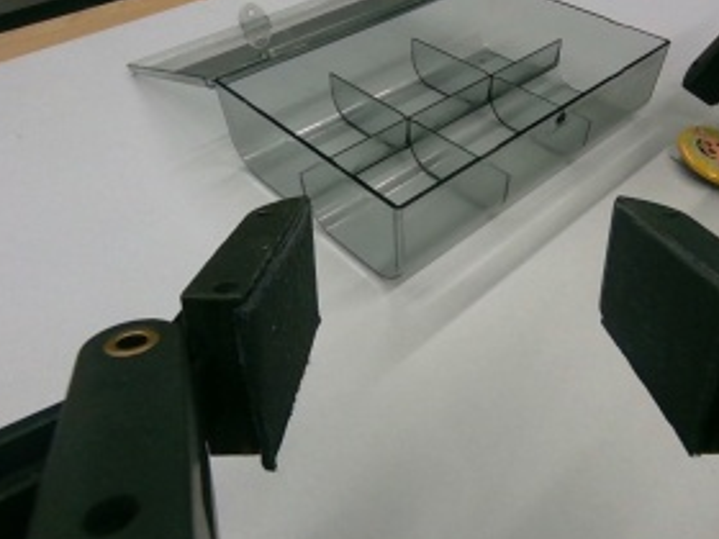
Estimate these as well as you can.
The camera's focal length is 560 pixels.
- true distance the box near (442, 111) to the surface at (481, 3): 4.2 inches
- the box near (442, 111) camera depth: 10.7 inches
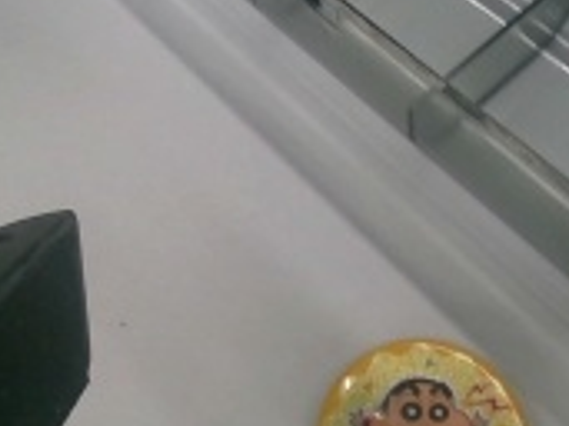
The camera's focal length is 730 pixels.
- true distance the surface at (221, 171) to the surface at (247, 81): 1.1 inches
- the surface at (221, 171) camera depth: 7.4 inches
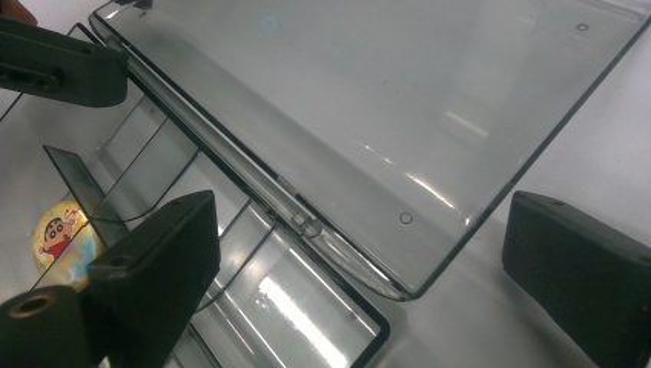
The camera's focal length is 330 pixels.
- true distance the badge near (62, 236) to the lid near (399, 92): 6.8 inches
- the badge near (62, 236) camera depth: 6.4 inches
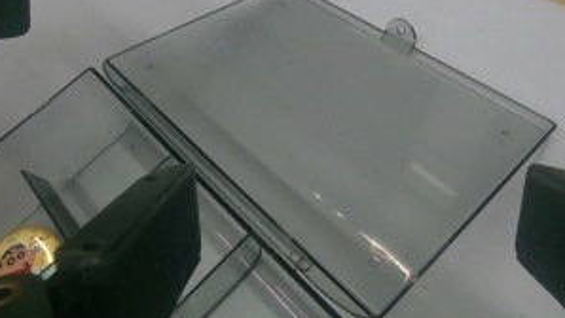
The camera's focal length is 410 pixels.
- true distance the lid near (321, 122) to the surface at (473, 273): 4.0 inches
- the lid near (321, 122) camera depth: 8.5 inches
